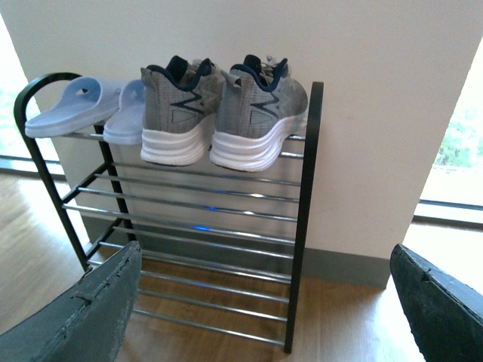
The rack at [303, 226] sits 0.349 metres from the gripper's fingertips.
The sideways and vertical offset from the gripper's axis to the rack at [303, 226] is 0.080 metres to the right and 0.203 metres down.
